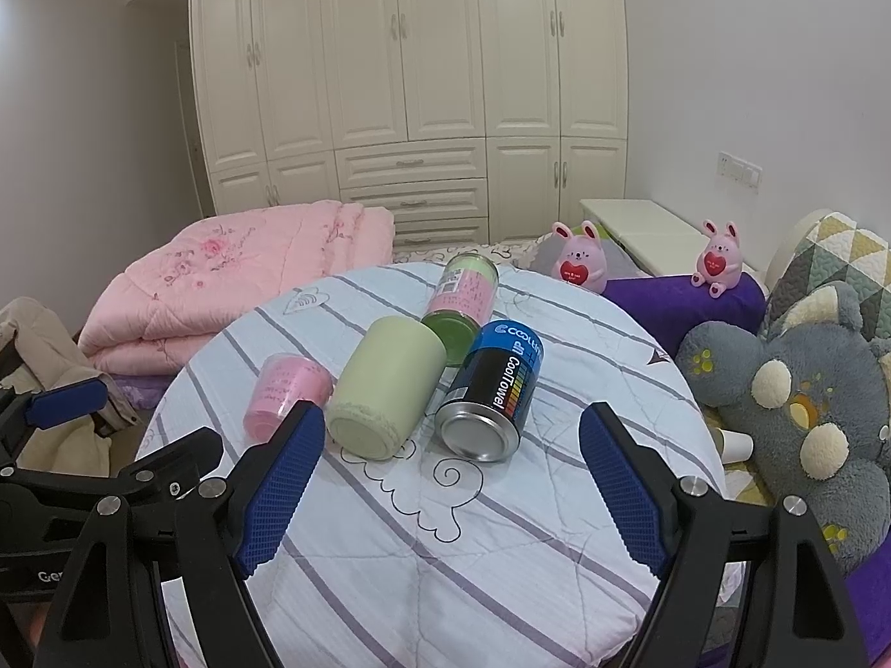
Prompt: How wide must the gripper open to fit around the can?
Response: about 6.1 centimetres

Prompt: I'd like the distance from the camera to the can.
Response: about 26.8 centimetres

